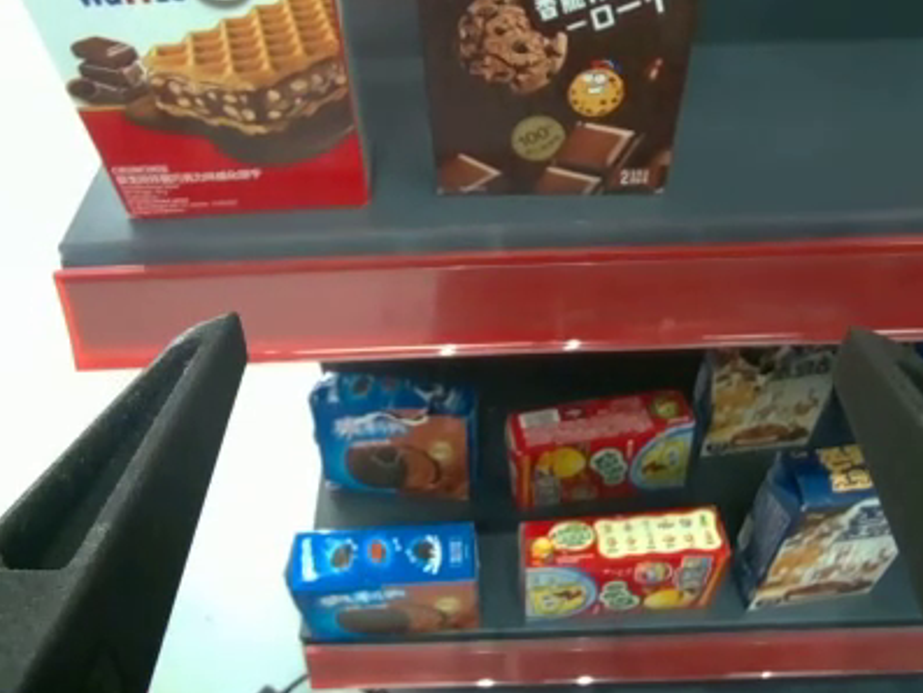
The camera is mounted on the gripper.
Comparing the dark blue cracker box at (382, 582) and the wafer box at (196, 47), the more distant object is the dark blue cracker box.
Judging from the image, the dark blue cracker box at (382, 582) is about 0.121 m long.
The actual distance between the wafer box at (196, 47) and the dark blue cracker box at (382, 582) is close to 0.347 m.
